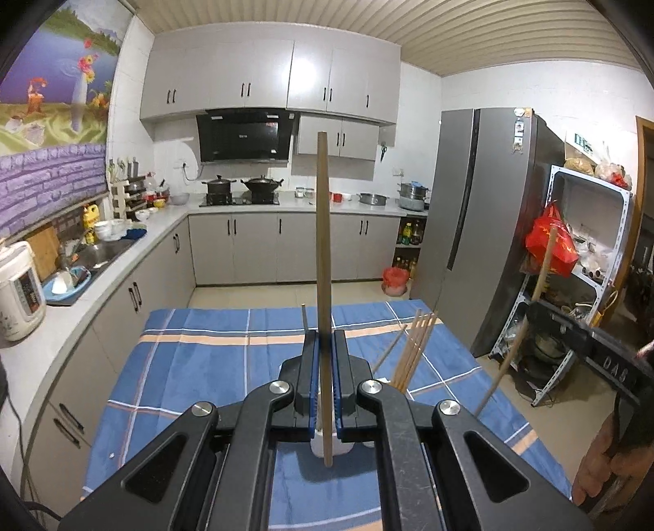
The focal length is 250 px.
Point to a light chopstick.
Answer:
[543,274]

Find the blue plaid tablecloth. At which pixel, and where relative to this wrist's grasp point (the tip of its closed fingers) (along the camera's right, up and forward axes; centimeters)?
(196, 367), offset (-26.6, -16.2, 31.2)

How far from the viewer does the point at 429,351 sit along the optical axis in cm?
55.9

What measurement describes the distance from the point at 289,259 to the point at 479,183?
1.692 meters

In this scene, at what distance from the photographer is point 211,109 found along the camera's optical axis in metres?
1.684

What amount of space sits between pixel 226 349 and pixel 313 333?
46.6 cm

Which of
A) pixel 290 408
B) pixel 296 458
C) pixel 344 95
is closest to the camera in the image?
pixel 290 408

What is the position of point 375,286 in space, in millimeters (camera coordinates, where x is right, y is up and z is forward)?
(507, -145, 2530)

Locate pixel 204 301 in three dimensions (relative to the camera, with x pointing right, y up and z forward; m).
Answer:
(-1.043, -0.250, 1.989)

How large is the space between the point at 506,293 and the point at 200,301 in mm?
2371

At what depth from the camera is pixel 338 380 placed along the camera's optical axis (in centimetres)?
8.4

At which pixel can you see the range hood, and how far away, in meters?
(245, 136), 2.004 meters

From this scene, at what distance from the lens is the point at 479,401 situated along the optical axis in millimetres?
405

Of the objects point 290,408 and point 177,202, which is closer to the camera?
point 290,408

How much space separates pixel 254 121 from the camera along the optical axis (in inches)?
75.85

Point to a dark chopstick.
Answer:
[322,261]

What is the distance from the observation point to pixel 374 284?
2.568m

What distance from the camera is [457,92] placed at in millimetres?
2118

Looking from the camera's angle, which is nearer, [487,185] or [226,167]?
[487,185]

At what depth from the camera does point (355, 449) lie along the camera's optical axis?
12.98 inches

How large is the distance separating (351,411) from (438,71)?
353.0 centimetres
